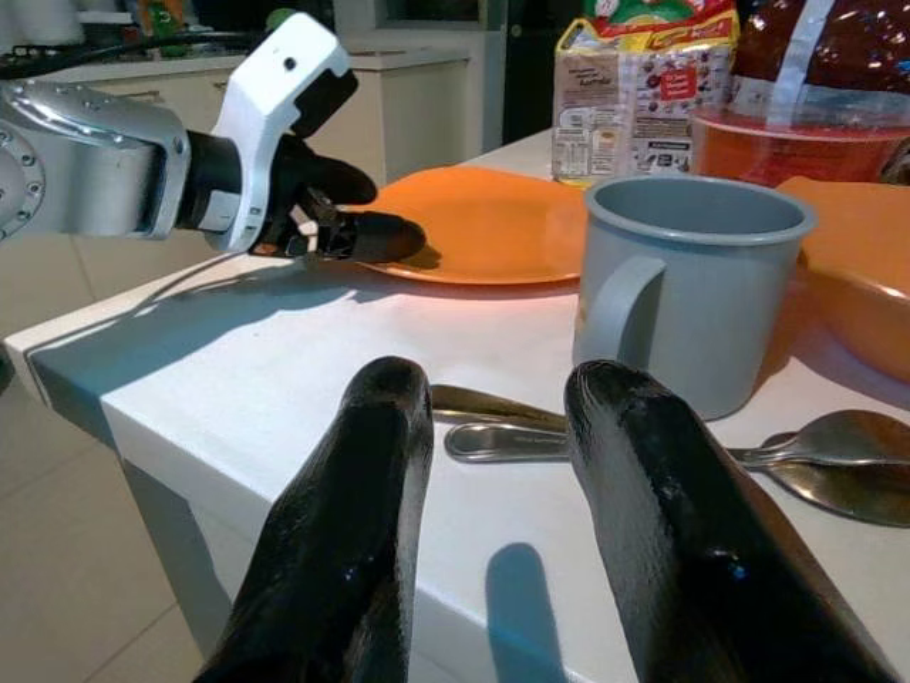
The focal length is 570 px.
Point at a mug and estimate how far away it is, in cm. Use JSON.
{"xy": [690, 255], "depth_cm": 18.4}
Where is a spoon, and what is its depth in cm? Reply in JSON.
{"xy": [845, 437], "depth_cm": 19.2}
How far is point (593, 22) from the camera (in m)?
0.498
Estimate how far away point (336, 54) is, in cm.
25.4
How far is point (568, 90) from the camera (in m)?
0.492
